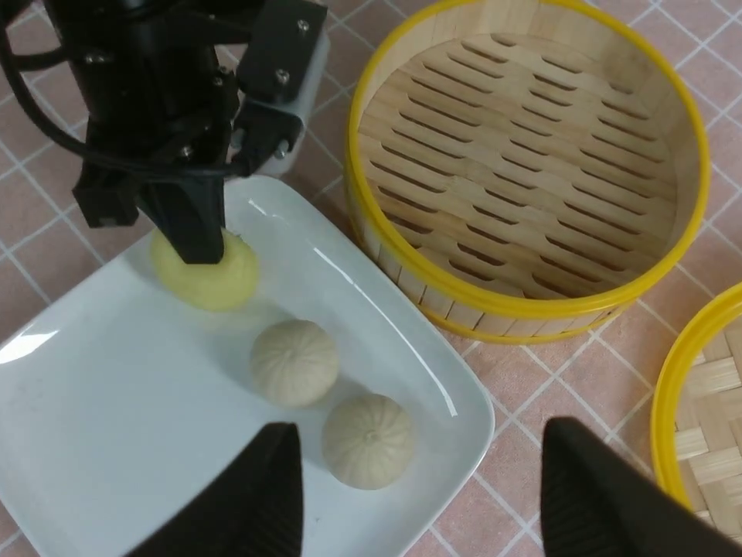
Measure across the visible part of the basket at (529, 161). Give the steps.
Actual size ~ 22.1 cm
Edge pixels: (346, 171), (708, 171)
Size in the image = 708 - 346 = 362 px
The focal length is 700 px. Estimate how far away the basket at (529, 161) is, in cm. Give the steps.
Distance = focal length * actual size / size in the image = 700 * 22.1 / 362 = 42.7 cm
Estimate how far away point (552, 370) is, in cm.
44.6
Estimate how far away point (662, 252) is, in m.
0.436
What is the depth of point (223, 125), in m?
0.329
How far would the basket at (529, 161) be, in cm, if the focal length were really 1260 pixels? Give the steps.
Distance = focal length * actual size / size in the image = 1260 * 22.1 / 362 = 76.9 cm
